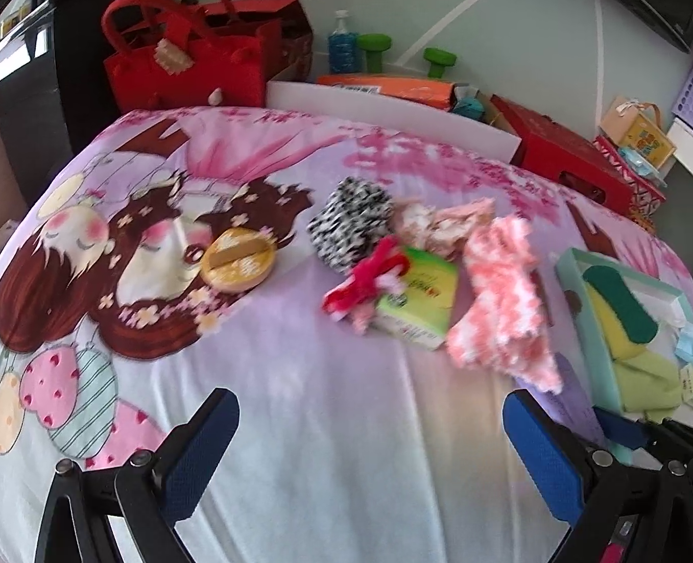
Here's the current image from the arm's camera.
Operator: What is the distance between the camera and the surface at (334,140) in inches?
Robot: 13.9 inches
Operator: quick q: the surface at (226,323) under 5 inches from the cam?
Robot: Nope
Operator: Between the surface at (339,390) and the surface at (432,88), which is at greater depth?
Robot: The surface at (432,88)
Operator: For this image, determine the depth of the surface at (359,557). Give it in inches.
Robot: 4.4 inches
